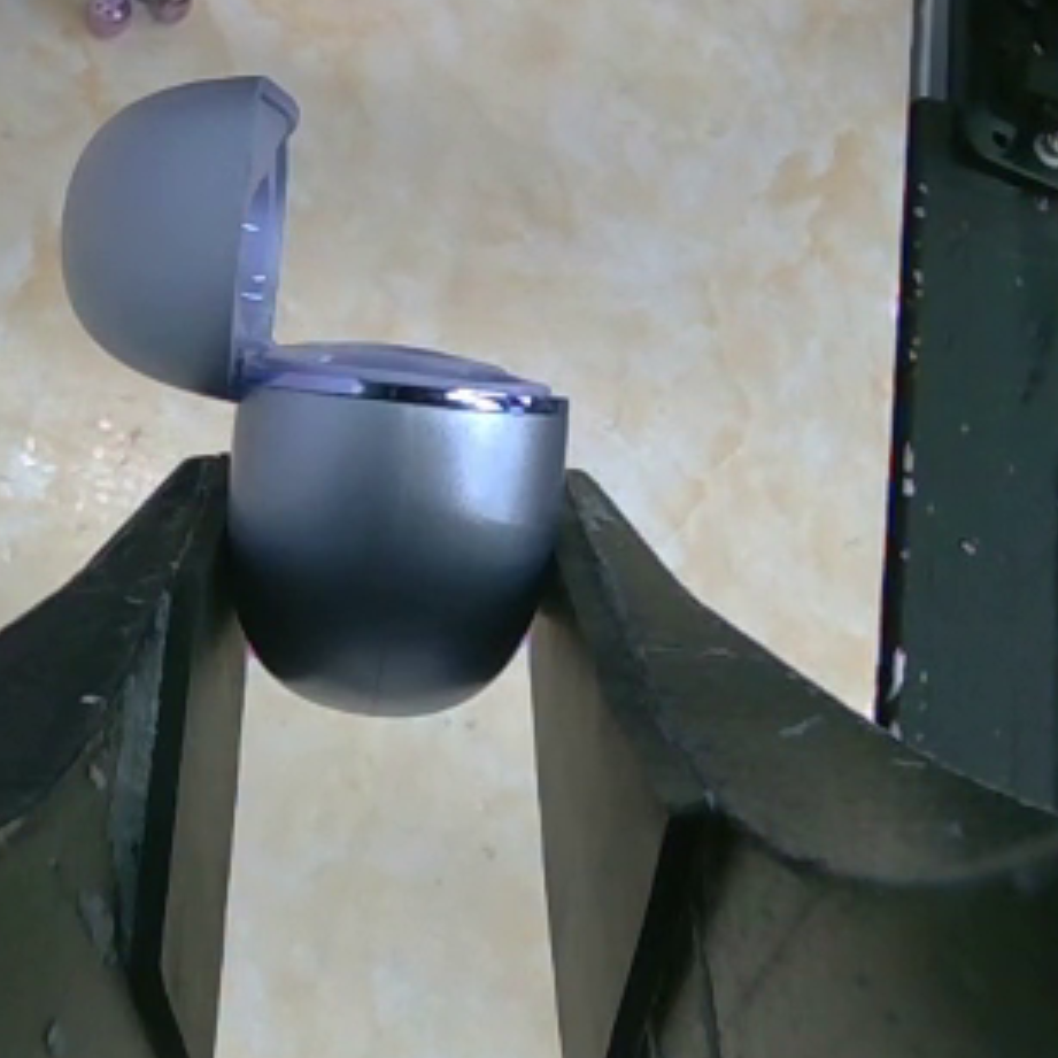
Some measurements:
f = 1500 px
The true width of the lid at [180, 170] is 1.8 centimetres.
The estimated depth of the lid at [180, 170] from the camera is 11.8 centimetres.
